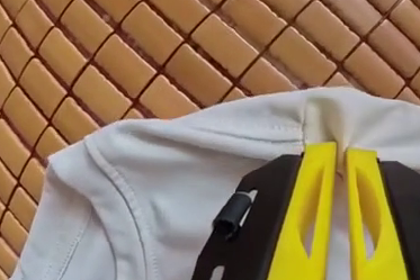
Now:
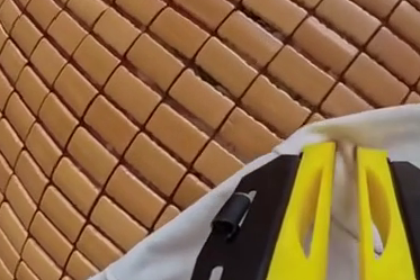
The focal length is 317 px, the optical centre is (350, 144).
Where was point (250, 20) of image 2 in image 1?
out of view
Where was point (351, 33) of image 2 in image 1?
out of view
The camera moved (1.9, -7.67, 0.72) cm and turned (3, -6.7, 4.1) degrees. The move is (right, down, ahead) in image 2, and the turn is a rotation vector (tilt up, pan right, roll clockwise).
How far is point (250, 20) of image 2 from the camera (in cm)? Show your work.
Match in image 1: out of view, so can't triangulate
Depth ≈ 23.0 cm
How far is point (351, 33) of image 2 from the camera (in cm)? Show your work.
Match in image 1: out of view, so can't triangulate
Depth ≈ 24.1 cm
